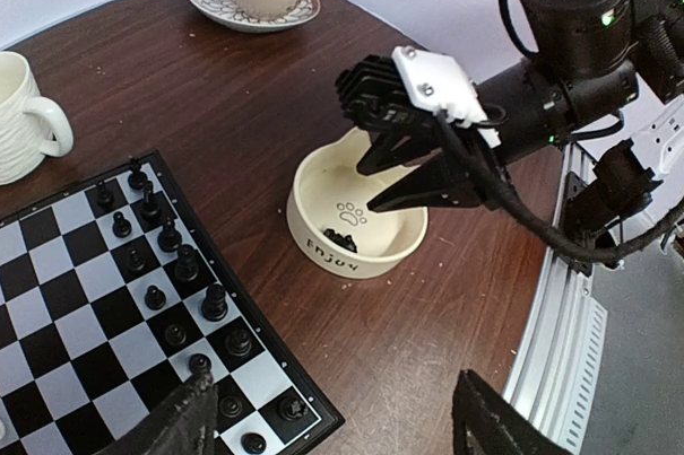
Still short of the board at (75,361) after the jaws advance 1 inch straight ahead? Yep
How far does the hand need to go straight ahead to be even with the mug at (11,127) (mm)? 170 millimetres
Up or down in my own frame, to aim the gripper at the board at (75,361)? Down
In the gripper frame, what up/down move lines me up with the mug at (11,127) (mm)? 42 millimetres up
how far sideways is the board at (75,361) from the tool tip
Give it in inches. 7.0 inches left
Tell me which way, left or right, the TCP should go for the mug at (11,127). Left
